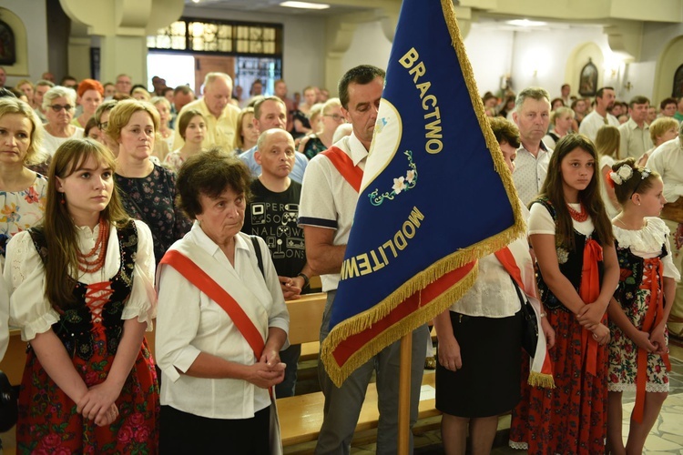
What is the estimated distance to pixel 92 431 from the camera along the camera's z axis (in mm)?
2330

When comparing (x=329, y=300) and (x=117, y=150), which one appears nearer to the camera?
(x=329, y=300)

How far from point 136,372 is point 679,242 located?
15.8 feet

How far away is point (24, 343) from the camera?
2656 millimetres

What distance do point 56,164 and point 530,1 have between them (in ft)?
39.1

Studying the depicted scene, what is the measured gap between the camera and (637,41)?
14492 mm

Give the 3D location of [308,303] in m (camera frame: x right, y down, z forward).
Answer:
(-0.15, 0.34, 3.15)

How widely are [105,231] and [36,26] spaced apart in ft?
37.4

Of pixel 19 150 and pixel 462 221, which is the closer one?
pixel 462 221

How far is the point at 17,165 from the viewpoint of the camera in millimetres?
2830

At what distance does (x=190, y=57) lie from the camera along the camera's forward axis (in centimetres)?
1517

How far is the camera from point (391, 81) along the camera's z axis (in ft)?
6.98

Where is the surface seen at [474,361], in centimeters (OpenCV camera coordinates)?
(53, 54, 287)

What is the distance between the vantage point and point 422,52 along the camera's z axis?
2.08m

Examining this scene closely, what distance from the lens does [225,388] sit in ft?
7.43

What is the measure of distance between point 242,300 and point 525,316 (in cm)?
130

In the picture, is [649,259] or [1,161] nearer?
[1,161]

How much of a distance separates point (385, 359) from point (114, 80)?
343 inches

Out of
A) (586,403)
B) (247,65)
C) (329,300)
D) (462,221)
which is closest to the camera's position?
(462,221)

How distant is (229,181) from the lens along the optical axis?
2268mm

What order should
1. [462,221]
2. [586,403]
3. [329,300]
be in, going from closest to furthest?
1. [462,221]
2. [329,300]
3. [586,403]

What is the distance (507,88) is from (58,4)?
10.4 meters

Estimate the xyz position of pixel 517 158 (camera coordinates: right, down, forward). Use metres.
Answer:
(1.03, -0.40, 4.15)
